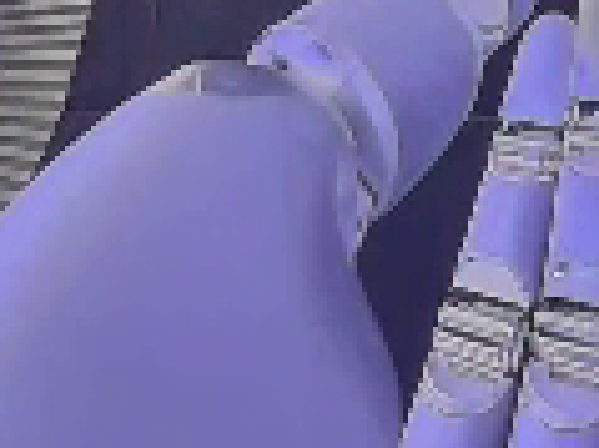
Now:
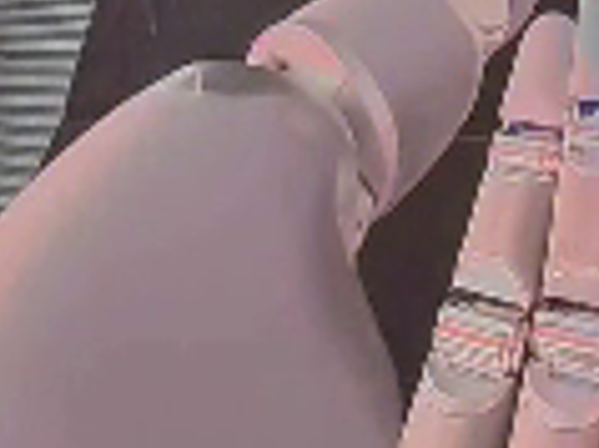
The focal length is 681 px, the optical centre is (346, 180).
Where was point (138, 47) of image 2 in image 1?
[137, 40]
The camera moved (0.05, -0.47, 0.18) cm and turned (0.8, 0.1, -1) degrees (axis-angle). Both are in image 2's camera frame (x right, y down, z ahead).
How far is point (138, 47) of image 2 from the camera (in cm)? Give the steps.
Match in image 1: (137, 40)
Lens distortion: too large to triangulate
Depth: about 103.1 cm
